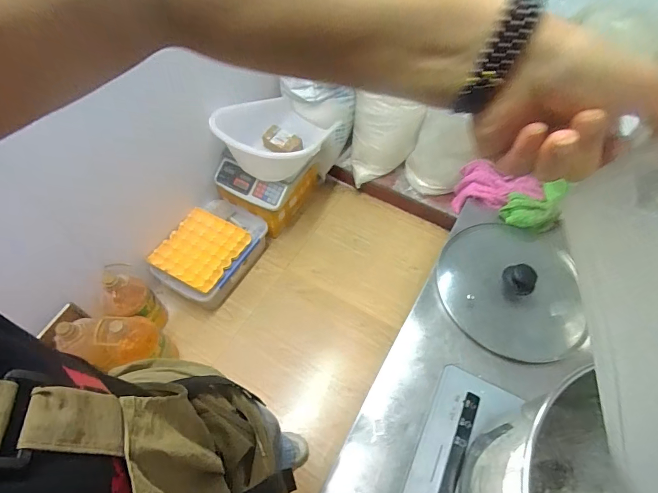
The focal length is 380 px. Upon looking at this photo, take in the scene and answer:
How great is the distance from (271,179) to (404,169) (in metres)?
0.60

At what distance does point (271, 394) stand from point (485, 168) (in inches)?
41.14

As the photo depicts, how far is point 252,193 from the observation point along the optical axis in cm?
149.2

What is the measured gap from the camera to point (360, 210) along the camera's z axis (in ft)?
5.80

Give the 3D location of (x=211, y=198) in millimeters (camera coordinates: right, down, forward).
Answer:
(-491, -201, 1578)

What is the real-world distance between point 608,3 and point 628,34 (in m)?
0.17

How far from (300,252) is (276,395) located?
596 millimetres

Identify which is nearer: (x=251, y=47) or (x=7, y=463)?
(x=7, y=463)

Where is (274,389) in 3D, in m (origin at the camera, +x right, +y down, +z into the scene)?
(-0.201, 0.523, 1.380)

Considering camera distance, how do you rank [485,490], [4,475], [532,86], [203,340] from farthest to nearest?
[203,340]
[485,490]
[532,86]
[4,475]

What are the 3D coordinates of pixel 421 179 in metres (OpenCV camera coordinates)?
(0.404, -0.293, 1.673)

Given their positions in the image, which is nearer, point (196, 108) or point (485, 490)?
point (485, 490)

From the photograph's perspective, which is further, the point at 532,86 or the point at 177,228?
the point at 177,228

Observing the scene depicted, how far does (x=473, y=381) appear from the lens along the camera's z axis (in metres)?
0.57

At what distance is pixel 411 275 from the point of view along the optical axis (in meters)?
1.61

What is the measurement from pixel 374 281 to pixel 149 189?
3.157 feet

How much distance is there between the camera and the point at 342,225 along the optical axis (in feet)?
5.69

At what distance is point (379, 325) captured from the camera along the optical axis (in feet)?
4.93

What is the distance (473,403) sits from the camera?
558mm

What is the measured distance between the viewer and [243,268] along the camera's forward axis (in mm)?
1598

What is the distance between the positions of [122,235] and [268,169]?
60.5 centimetres

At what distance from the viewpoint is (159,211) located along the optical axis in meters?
1.50

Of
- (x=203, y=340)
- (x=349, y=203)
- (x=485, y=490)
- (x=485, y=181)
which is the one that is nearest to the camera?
(x=485, y=490)
